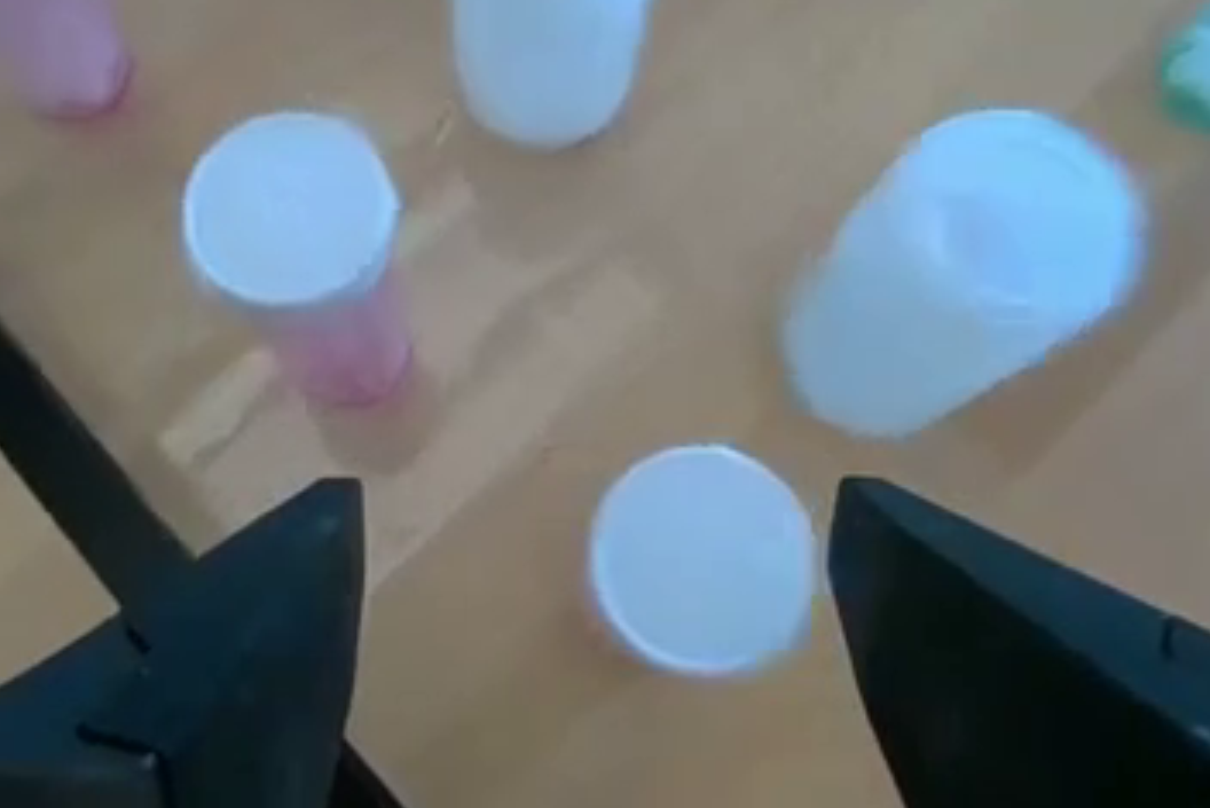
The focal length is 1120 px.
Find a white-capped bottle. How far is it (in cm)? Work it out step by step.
Position in the image: (706, 558)
Edges: (702, 445), (702, 675)
Size in pixels = 675 − 445 = 230 px
Actual size ≈ 2.6 cm
Depth = focal length × actual size / size in pixels = 1120 × 2.6 / 230 = 12.7 cm
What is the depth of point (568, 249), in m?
0.204
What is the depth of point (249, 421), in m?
0.195
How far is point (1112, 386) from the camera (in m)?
0.347
